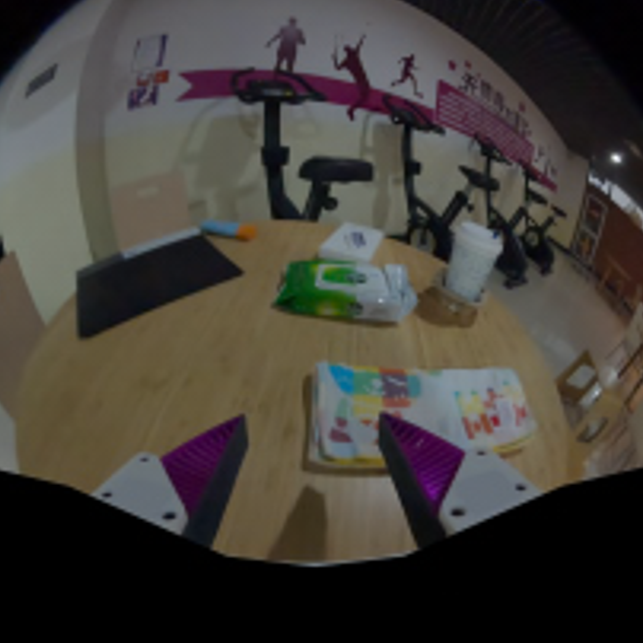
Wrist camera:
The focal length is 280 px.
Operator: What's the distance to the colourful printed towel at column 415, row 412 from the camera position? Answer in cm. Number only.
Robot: 28.6
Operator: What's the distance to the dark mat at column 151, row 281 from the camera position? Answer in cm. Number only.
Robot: 43.2
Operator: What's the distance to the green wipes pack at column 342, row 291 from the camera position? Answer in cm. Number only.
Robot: 41.1
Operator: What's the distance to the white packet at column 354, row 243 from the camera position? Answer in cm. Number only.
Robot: 58.8
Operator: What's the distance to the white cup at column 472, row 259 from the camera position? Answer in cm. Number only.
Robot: 40.0
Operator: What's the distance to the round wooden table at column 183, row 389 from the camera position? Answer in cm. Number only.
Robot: 28.7
